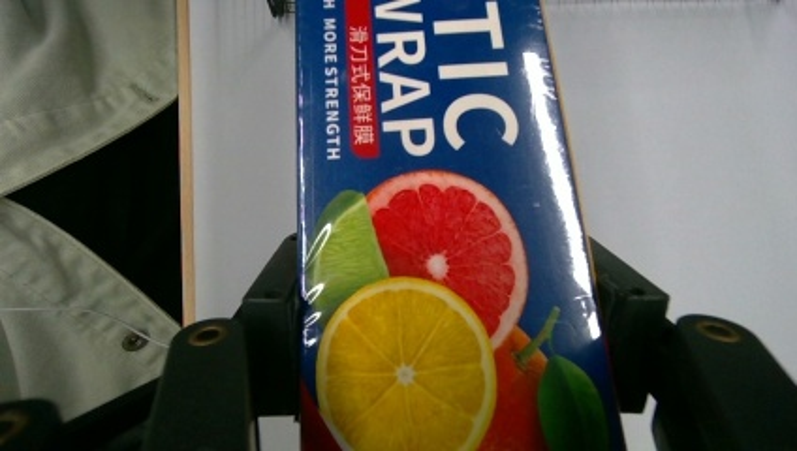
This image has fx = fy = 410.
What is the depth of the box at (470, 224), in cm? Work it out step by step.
True span ≈ 5.2 cm
Endpoints: (299, 226), (579, 223)
Apparent span = √((579 − 299)² + (226 − 223)²) = 280 px
Depth = focal length × true span ÷ apparent span = 410 × 5.2 ÷ 280 = 7.6 cm
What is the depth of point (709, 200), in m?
0.28
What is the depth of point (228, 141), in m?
0.27
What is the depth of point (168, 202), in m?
0.32
